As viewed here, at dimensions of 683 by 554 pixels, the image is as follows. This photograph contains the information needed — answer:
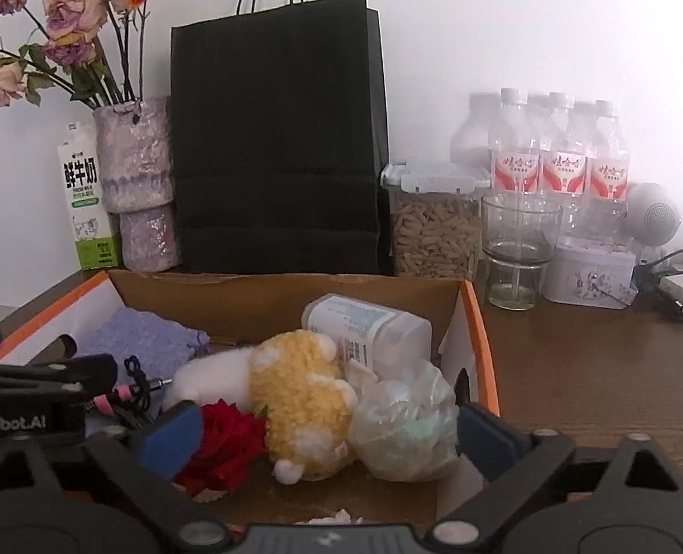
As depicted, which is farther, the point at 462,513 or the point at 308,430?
the point at 308,430

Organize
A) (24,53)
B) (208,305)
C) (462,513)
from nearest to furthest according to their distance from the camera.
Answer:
1. (462,513)
2. (208,305)
3. (24,53)

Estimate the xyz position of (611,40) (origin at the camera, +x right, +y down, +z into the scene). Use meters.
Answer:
(0.348, -0.312, 0.416)

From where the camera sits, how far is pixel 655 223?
431 mm

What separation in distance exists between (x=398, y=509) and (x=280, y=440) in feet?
0.242

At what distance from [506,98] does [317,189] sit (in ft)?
0.824

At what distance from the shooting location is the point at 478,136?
505 mm

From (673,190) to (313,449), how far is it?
0.583m

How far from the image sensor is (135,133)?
1.596 ft

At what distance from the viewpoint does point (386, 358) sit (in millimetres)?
262

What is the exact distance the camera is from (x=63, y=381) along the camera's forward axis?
0.129 meters

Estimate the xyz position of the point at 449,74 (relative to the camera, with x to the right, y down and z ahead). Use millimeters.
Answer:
(136, -257, 492)

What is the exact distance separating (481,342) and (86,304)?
1.065 ft

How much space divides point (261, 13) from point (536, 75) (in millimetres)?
339

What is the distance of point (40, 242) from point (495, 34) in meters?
0.901

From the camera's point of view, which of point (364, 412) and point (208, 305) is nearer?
point (364, 412)

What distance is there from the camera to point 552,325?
1.279 feet

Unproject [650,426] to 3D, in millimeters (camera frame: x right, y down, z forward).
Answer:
(229, 105, 244)

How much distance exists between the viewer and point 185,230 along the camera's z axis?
53.0 centimetres

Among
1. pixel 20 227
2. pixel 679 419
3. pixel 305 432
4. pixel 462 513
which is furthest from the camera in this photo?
pixel 20 227

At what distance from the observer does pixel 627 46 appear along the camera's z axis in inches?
16.18

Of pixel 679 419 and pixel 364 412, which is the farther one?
pixel 679 419

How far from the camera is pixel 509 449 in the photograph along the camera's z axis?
0.096 metres
